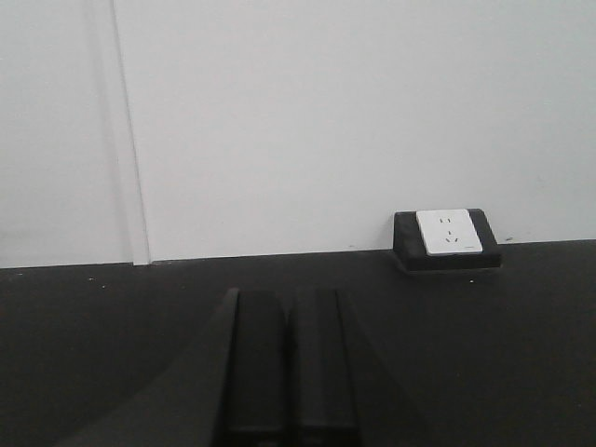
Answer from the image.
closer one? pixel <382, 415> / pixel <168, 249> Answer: pixel <382, 415>
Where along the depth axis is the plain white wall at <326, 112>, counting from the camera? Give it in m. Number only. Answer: 0.72
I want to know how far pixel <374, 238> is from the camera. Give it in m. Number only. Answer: 0.78
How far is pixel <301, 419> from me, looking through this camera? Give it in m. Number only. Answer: 0.07
